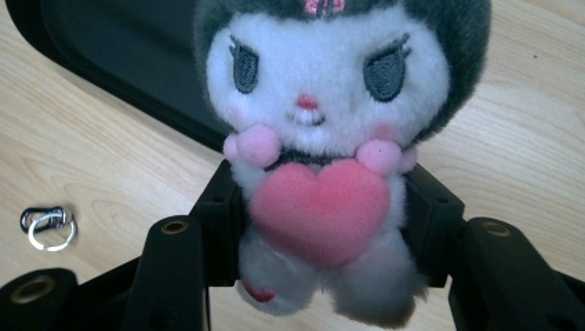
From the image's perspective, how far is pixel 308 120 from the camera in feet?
0.23

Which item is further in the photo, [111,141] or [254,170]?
[111,141]

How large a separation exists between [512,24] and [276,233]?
9.08 inches

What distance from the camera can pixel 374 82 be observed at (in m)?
0.07

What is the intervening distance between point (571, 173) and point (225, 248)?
23.5 centimetres

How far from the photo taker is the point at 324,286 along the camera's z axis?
0.263 ft

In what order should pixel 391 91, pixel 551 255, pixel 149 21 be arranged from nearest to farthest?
1. pixel 391 91
2. pixel 551 255
3. pixel 149 21

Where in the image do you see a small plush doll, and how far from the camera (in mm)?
[324, 131], 72 mm

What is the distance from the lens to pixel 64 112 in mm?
251

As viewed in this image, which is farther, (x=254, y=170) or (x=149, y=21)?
(x=149, y=21)

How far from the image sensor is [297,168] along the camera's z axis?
3.02 inches

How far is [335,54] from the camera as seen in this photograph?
63 millimetres

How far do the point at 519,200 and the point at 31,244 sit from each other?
38.2 cm

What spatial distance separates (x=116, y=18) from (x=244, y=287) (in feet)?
0.85

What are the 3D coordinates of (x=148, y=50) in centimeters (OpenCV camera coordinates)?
(-11.5, -9.2, 24.0)

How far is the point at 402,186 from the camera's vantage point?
0.09 meters

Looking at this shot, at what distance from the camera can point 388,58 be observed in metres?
0.06

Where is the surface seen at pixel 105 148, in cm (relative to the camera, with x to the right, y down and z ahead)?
(-15.3, -1.4, 24.4)
